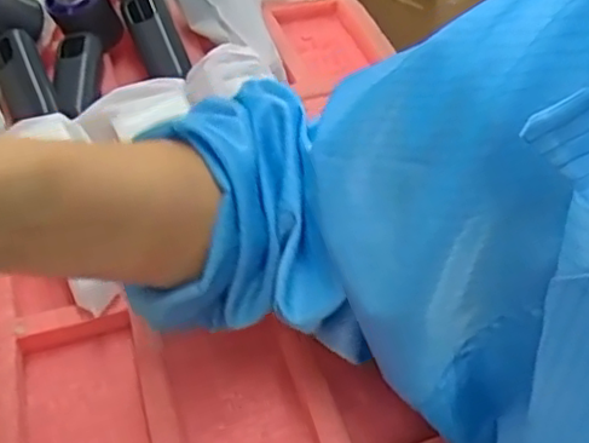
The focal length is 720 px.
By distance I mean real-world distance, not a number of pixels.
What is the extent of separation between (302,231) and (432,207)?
0.317 feet

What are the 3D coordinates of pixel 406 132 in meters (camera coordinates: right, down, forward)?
(0.047, -0.037, 0.295)

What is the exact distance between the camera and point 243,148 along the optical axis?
1.173ft

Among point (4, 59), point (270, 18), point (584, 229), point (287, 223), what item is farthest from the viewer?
point (270, 18)

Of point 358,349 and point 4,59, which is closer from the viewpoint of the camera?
point 358,349

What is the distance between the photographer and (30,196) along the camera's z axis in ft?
0.890

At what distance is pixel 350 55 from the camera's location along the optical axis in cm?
67.9

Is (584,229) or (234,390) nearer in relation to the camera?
(584,229)

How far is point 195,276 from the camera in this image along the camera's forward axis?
0.367 meters

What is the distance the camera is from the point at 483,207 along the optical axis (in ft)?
0.870

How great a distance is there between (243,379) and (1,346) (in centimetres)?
14.4

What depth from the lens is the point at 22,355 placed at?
0.438 metres

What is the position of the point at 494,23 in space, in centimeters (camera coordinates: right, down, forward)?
(7.6, -7.6, 26.9)

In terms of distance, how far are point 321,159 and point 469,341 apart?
0.344 feet

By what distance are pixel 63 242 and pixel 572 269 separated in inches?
7.70

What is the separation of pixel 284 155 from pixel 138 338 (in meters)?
0.145

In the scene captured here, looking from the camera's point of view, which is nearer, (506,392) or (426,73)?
(426,73)

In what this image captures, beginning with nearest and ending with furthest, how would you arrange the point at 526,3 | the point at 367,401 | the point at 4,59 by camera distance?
the point at 526,3 → the point at 367,401 → the point at 4,59

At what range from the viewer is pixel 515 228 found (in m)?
0.265

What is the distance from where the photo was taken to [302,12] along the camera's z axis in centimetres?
72.6

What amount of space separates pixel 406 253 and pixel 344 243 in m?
0.031

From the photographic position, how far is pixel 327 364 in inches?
16.85

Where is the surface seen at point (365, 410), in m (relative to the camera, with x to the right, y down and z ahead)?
(0.041, 0.109, 0.420)
